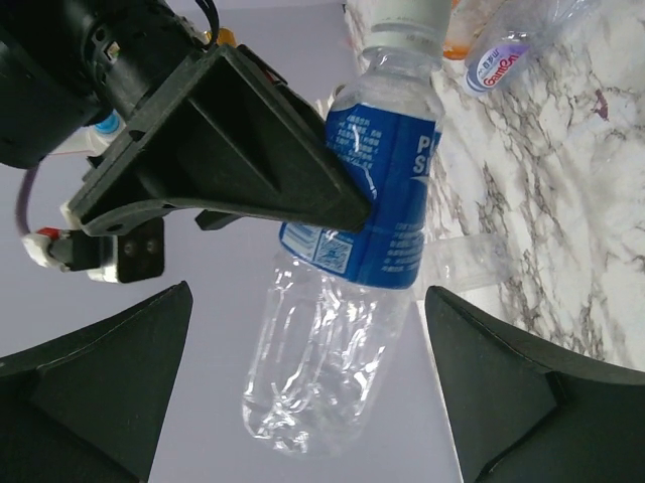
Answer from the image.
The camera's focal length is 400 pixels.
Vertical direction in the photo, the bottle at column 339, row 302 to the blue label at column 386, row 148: up.
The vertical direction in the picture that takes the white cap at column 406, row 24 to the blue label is down.
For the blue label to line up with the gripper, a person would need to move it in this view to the left.
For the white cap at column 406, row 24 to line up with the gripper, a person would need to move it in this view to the left.
